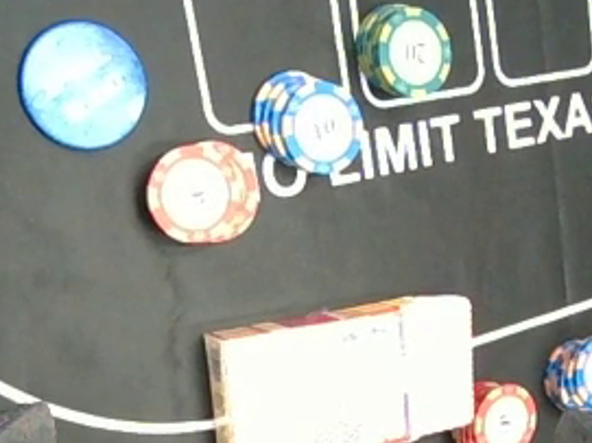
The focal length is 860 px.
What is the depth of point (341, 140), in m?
0.38
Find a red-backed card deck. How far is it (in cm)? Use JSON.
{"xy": [335, 389], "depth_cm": 38.4}
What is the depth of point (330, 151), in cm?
37.7
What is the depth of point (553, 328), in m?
0.47
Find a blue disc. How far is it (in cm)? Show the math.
Position in the image: (84, 84)
Opposite edges: (34, 37), (128, 131)
Apparent size = sqrt((128 - 34)^2 + (131 - 37)^2) = 133 px
Real size ≈ 4.9 cm
Distance = focal length * real size / apparent size = 860 * 4.9 / 133 = 31.7 cm
